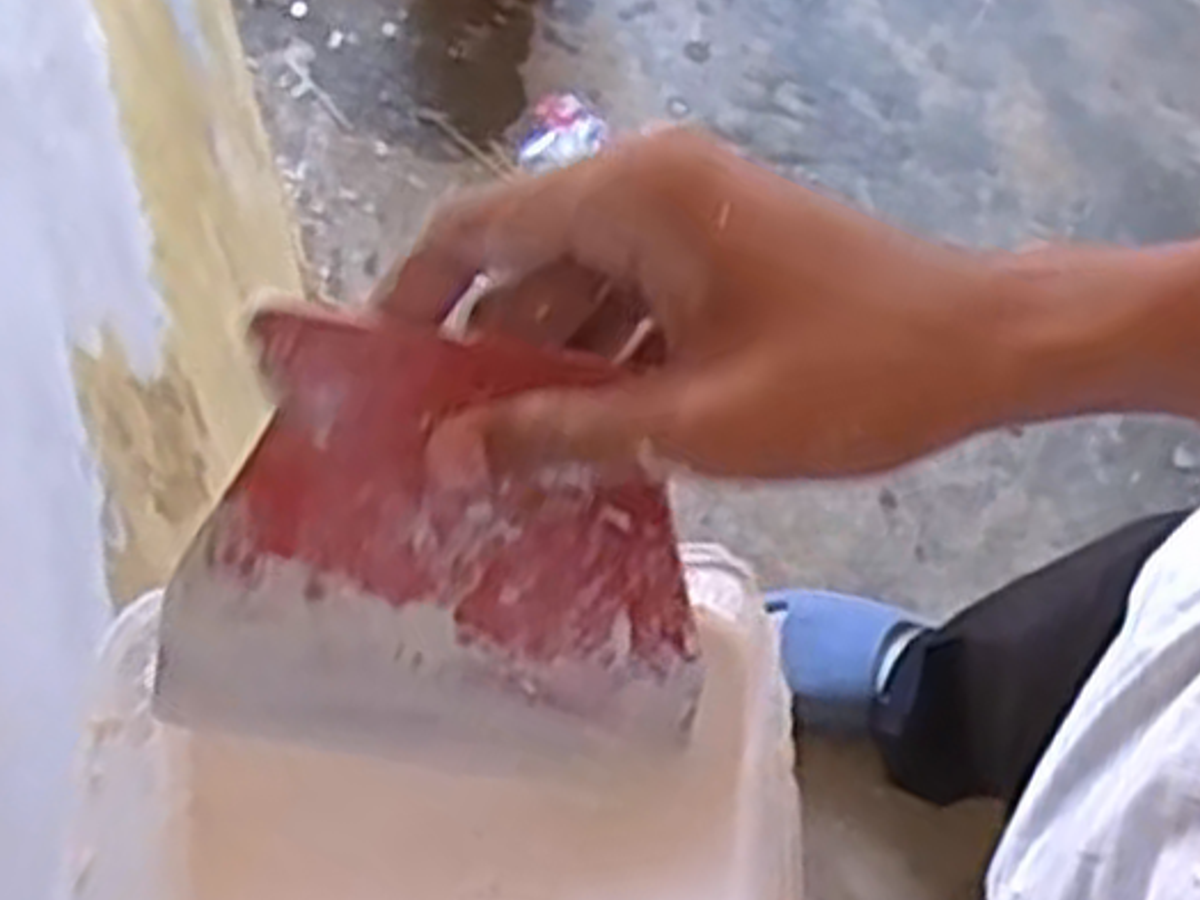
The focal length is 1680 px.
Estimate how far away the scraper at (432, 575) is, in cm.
38.2
